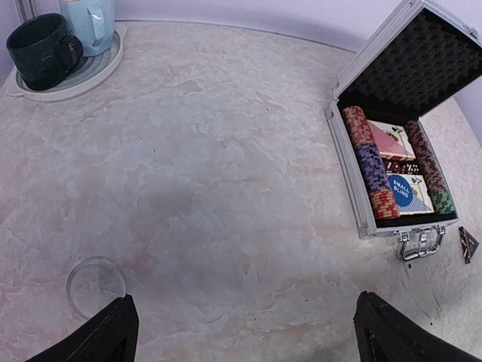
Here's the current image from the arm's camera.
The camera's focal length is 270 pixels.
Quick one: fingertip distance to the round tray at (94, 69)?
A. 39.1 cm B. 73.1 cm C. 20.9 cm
A
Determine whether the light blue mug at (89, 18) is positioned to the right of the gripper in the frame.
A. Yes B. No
B
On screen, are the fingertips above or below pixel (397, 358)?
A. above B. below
A
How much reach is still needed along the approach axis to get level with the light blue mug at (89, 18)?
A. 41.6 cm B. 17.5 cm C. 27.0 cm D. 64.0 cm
C
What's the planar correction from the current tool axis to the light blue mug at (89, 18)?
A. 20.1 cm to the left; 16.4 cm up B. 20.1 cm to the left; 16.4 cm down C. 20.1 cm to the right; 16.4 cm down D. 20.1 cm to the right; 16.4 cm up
A
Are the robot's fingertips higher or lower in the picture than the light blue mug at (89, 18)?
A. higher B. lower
B
